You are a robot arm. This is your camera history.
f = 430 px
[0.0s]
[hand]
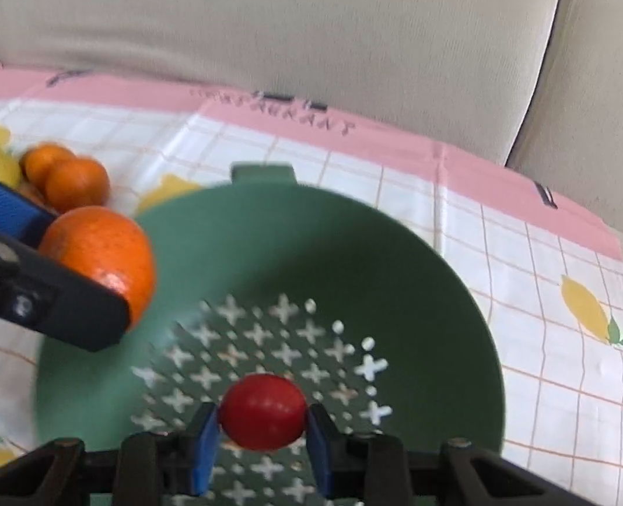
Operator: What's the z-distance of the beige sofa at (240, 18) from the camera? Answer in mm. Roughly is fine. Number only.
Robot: 450
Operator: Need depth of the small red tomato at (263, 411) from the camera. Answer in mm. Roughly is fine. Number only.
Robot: 135
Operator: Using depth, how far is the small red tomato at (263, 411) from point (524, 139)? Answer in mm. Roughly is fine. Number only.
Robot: 469
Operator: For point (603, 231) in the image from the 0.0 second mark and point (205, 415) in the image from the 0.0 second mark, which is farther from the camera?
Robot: point (603, 231) in the image from the 0.0 second mark
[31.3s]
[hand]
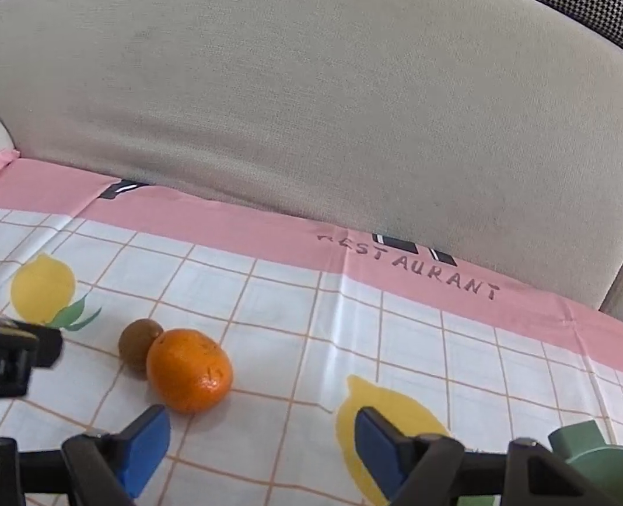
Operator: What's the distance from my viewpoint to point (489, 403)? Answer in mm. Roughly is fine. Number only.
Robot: 266
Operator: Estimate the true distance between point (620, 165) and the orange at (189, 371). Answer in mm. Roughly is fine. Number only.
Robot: 475
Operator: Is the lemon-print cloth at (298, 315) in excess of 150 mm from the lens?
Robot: yes
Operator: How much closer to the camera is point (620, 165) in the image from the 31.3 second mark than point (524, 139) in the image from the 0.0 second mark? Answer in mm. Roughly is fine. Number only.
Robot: 78
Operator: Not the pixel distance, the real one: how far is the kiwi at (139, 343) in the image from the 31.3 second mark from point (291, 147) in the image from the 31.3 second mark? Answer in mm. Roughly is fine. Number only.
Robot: 258
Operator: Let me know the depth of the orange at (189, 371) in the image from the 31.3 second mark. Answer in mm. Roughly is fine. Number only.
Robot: 197
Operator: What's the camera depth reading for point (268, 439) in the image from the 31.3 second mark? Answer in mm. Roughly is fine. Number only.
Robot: 212
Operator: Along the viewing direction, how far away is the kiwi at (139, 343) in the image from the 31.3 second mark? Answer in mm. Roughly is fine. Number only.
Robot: 223
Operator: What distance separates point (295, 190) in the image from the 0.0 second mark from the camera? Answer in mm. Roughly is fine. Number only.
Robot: 226
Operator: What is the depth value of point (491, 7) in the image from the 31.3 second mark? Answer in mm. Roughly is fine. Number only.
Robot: 373
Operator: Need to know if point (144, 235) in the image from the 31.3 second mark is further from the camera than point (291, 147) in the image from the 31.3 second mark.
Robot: no
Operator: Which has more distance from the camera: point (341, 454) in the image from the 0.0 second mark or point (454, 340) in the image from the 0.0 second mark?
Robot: point (454, 340) in the image from the 0.0 second mark
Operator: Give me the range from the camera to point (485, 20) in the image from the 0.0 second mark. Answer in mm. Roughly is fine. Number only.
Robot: 407
